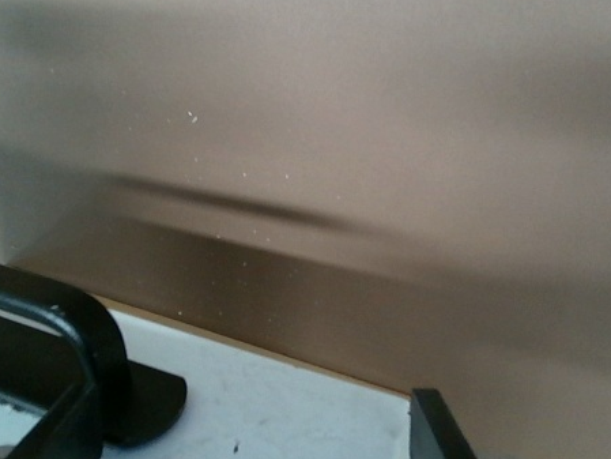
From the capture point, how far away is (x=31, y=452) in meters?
0.116

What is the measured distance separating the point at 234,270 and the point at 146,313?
0.083 metres

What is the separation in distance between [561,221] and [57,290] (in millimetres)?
203

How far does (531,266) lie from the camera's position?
0.248 metres

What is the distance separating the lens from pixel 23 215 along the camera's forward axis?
0.362 m

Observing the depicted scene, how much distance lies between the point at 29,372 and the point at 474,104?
19.7 cm

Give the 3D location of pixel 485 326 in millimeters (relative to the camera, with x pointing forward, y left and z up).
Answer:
(270, -91, -49)

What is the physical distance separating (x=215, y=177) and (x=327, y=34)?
10.0cm

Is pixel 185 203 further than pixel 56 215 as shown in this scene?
No

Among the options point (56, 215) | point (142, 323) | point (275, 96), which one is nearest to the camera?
point (142, 323)

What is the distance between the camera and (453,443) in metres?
0.120

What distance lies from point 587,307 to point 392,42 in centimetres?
15.1

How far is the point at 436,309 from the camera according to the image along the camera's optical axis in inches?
10.86

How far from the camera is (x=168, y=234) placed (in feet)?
1.048

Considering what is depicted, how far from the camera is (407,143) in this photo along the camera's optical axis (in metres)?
0.243

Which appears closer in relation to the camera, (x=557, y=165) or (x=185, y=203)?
(x=557, y=165)

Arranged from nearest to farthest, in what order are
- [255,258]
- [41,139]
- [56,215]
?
[255,258] → [41,139] → [56,215]

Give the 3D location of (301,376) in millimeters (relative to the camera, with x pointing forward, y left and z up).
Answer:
(192, 2, -53)

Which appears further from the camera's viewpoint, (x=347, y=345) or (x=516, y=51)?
(x=347, y=345)

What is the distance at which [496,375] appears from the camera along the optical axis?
0.918 ft

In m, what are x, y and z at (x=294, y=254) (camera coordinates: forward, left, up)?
(0.292, 0.006, -0.013)

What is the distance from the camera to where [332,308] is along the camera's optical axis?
29.8 cm

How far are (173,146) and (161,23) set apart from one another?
6.5cm
